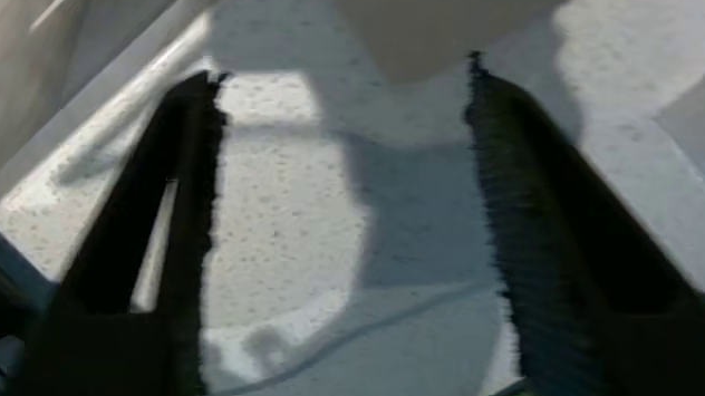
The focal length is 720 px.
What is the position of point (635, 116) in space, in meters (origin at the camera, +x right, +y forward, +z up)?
(0.120, 0.318, 0.036)

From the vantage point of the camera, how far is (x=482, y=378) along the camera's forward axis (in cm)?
43.1

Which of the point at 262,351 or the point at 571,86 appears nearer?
the point at 571,86

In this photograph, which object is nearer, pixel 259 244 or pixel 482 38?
pixel 482 38

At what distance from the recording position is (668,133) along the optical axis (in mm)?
327

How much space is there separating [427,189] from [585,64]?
8.5 cm

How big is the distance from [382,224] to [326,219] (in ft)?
0.088

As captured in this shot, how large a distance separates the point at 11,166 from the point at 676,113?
287 mm

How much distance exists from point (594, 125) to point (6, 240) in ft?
0.864

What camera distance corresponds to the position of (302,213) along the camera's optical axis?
0.330 metres

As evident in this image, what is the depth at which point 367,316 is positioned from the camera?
15.01 inches

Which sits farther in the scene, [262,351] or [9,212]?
[262,351]

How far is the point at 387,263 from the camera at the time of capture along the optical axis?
0.359 metres

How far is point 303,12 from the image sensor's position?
0.877 feet

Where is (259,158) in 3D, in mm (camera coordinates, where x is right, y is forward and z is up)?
(-40, 308, 17)

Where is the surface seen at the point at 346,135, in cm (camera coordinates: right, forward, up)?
(-0.3, 30.6, 2.7)

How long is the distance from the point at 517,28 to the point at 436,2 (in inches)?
1.36

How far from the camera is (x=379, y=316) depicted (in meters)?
0.383

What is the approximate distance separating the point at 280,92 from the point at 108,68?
0.079m

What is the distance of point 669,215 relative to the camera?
360mm

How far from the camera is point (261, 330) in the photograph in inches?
14.84
